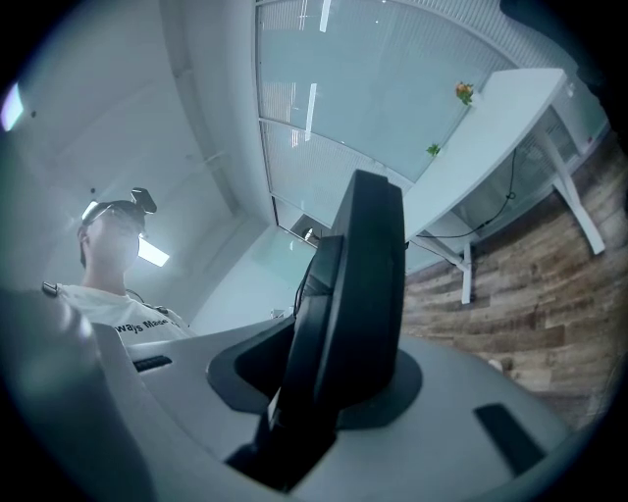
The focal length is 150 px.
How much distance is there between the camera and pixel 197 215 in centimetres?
227.8

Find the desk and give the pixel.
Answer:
(500, 113)

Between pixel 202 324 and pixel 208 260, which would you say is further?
pixel 208 260

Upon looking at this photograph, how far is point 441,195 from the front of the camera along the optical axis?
477 millimetres

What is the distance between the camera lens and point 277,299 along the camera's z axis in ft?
8.107

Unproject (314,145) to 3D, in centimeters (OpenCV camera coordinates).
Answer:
(-0.7, -89.7, 114.8)

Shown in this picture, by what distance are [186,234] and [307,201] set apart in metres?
2.355

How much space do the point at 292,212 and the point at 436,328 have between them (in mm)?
2466

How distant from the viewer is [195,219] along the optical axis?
227.7 centimetres

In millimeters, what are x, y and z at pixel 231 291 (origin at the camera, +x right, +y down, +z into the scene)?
(-1561, 814, 2479)

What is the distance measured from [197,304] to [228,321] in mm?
748

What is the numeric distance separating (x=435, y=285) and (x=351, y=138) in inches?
57.70

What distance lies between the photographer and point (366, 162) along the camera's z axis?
3.388ft

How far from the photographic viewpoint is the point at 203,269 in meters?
2.572

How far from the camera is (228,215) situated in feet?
9.663

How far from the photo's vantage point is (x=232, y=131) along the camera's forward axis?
1.456m

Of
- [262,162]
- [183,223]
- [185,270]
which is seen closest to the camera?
[262,162]

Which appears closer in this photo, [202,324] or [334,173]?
[334,173]
